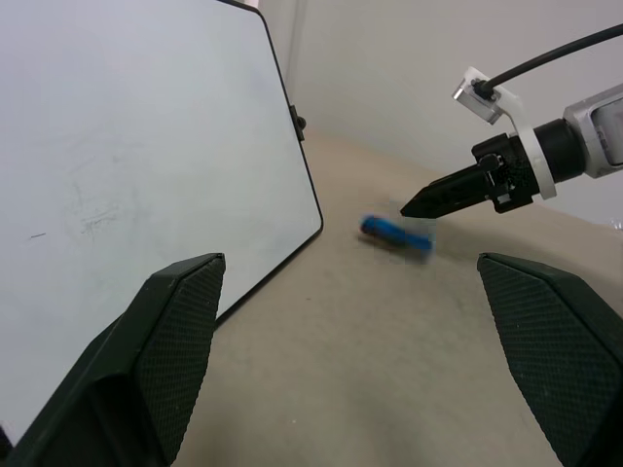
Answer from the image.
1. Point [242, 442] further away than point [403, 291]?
No.
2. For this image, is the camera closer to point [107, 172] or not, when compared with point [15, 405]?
No.
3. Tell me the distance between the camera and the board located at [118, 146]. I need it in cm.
16.2 cm.
